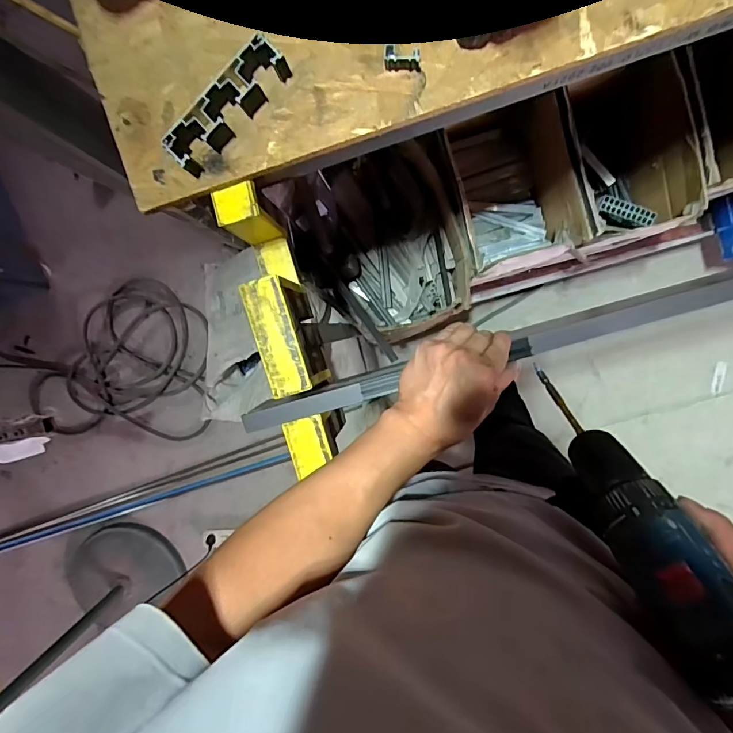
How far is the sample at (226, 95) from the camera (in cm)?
40.4
